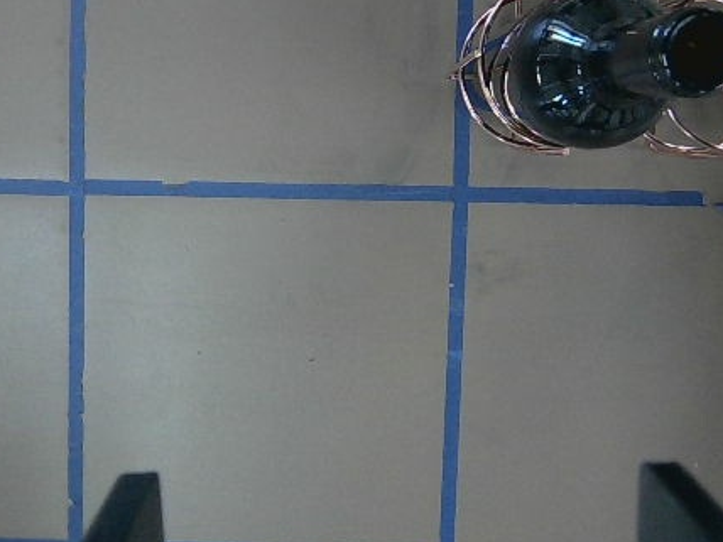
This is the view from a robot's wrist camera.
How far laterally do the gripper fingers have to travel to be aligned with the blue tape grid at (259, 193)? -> 6.2 cm left
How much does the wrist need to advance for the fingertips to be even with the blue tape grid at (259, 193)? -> about 34.3 cm
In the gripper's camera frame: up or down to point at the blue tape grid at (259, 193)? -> up
